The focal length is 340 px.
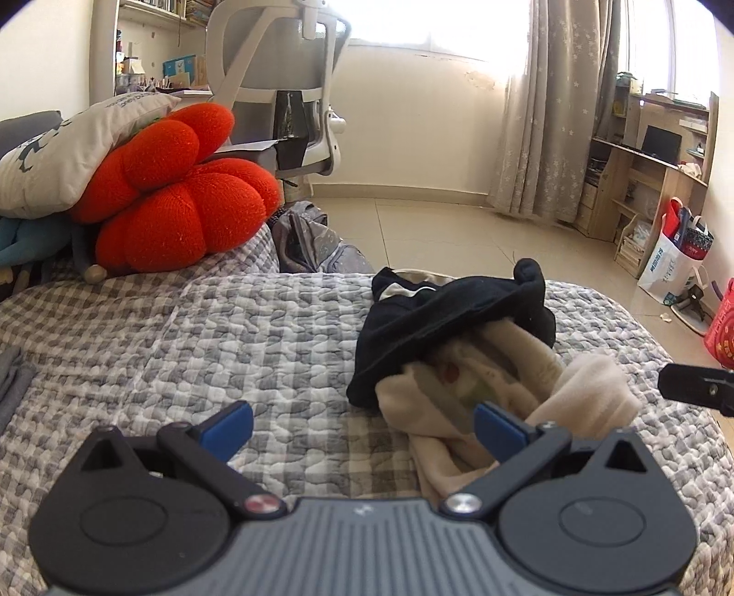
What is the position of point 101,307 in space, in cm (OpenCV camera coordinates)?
(-37.3, -2.2, 38.7)

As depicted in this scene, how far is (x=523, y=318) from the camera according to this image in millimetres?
209

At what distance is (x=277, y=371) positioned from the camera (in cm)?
30.3

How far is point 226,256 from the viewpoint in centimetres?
54.7

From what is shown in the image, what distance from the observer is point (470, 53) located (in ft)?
5.353

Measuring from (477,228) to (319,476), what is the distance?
1.890 metres

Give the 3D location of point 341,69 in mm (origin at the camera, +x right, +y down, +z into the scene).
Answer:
(-133, -1593, 1726)

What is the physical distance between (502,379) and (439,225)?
178.3 centimetres

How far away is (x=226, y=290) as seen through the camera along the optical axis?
40.1 centimetres

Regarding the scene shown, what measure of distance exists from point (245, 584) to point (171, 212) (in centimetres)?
50.2

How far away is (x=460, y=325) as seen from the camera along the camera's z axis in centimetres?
21.5

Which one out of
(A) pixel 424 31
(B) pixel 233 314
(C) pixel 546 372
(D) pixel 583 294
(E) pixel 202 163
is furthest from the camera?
(A) pixel 424 31

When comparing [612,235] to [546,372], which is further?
[612,235]

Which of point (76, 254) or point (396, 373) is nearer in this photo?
point (396, 373)

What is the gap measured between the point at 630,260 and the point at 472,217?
41.20 inches

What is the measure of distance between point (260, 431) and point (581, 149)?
247.4cm

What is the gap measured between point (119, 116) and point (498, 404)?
68.6 centimetres

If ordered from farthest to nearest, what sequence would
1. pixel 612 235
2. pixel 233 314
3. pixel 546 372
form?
pixel 612 235 → pixel 233 314 → pixel 546 372

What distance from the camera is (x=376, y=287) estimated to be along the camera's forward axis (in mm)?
403

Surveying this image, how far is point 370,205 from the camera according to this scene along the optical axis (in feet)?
6.795

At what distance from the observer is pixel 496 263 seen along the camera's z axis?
4.857 ft

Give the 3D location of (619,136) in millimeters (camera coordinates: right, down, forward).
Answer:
(1891, -1369, 1700)

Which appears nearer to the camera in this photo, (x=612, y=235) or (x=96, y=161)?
(x=96, y=161)
